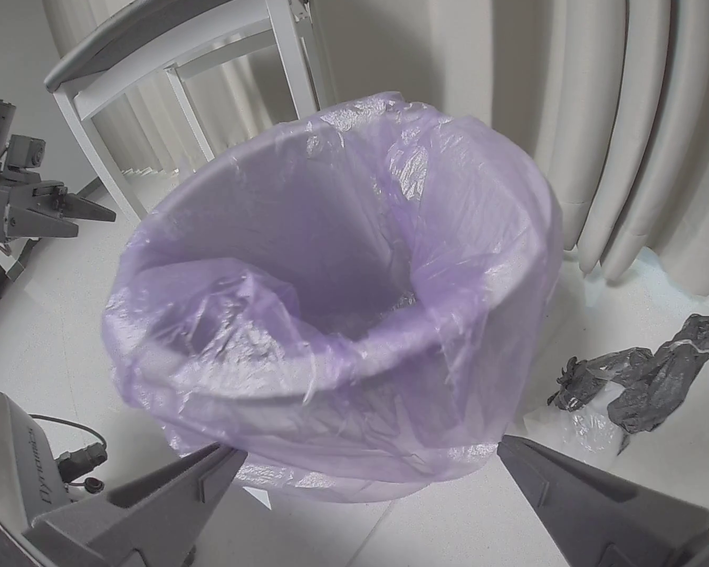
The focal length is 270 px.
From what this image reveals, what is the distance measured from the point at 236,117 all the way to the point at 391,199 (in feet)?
2.577

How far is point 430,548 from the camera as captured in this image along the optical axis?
172 mm

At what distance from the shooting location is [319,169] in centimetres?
22.1

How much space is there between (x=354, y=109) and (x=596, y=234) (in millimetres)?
324

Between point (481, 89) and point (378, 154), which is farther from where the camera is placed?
point (481, 89)

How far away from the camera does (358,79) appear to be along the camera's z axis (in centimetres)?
36.9

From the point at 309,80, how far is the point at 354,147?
18.6cm

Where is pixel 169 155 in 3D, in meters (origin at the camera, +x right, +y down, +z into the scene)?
(-0.829, -0.584, 1.044)

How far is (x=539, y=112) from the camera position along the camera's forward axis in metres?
0.297

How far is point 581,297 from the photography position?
310mm

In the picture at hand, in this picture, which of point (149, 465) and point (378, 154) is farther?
point (149, 465)

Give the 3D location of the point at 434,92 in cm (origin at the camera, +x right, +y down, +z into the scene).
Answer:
(12.2, -30.6, 37.6)

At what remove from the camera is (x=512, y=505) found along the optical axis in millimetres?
179

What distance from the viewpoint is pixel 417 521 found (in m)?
0.192

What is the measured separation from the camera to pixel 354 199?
0.731 ft

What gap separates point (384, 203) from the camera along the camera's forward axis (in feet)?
0.683

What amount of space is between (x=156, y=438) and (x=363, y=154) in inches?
16.95

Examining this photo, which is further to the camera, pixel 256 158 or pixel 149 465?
pixel 149 465

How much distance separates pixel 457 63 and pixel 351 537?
556 millimetres

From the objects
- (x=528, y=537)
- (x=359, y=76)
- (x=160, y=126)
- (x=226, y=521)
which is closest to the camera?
(x=528, y=537)

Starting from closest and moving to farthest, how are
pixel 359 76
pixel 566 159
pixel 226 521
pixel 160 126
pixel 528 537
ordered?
pixel 528 537
pixel 226 521
pixel 566 159
pixel 359 76
pixel 160 126

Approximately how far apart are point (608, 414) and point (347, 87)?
0.504m

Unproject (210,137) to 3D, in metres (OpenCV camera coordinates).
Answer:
(-0.428, -0.436, 0.717)
